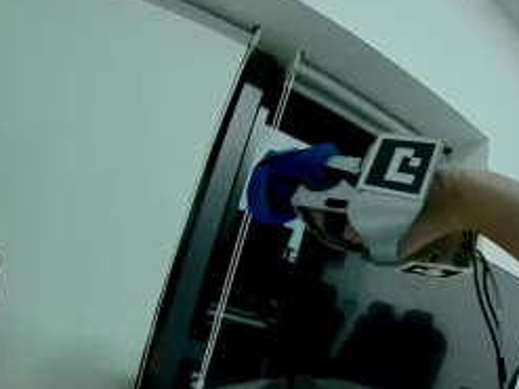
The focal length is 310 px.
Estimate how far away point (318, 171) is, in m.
0.314
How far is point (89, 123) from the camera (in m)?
0.599
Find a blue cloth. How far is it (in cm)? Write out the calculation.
Location: (286, 171)
Edges: (255, 217), (310, 148)
Size in pixels = √((310 - 255)² + (217 - 148)²) = 88 px
Physical size ≈ 9.3 cm
Depth = focal length × physical size / size in pixels = 310 × 9.3 / 88 = 32.8 cm
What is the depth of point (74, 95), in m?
0.585
